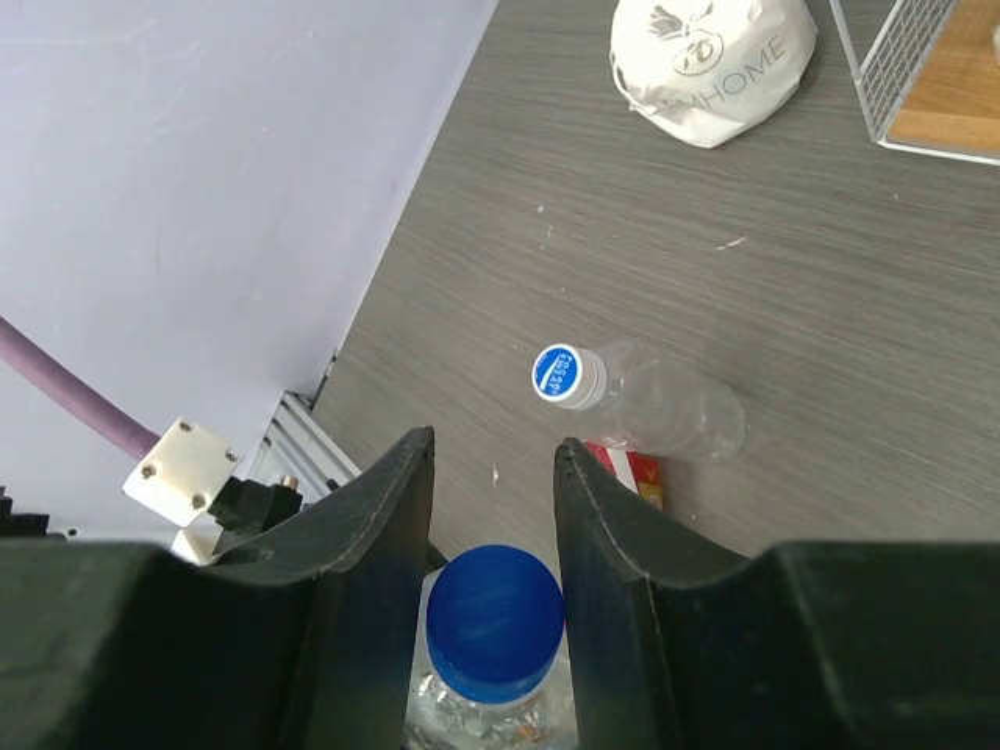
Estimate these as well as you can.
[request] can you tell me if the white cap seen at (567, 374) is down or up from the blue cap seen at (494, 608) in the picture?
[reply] Up
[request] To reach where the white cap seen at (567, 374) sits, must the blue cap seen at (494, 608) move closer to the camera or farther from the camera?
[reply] Farther
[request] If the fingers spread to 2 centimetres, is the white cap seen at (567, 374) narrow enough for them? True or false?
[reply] False
